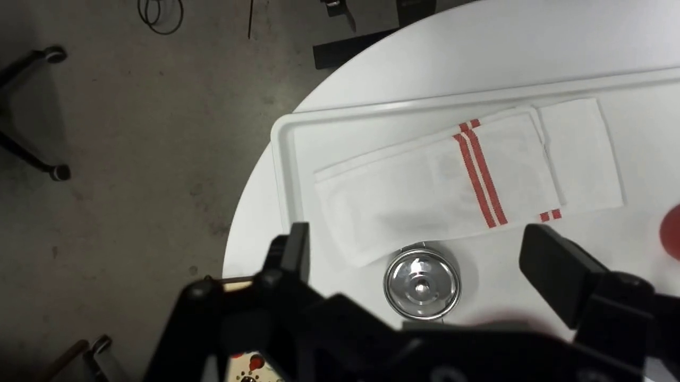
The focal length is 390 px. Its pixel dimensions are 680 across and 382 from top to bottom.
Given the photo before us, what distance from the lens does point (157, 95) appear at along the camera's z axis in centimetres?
138.0

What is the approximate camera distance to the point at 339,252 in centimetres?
56.3

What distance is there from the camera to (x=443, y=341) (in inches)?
3.67

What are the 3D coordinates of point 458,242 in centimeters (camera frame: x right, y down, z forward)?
(15.6, 6.7, 52.3)

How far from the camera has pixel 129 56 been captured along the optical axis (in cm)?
137.8

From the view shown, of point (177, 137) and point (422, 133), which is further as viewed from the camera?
point (177, 137)

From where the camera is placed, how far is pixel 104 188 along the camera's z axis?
1469mm

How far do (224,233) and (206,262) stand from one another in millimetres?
136

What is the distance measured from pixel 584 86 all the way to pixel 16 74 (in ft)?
5.647

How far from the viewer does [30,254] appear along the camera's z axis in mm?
1566

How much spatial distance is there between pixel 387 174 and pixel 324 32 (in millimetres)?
874

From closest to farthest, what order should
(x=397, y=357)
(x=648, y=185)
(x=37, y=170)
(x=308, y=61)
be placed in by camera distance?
1. (x=397, y=357)
2. (x=648, y=185)
3. (x=308, y=61)
4. (x=37, y=170)

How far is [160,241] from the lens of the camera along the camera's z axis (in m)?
1.458

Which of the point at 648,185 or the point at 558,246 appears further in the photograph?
the point at 648,185

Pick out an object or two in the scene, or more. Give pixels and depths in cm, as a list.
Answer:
- lidded metal pot (423, 285): 50.5 cm

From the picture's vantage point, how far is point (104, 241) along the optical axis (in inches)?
59.01

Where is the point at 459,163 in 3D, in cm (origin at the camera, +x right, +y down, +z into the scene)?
(15.2, -3.8, 50.7)

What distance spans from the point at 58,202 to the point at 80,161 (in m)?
0.197
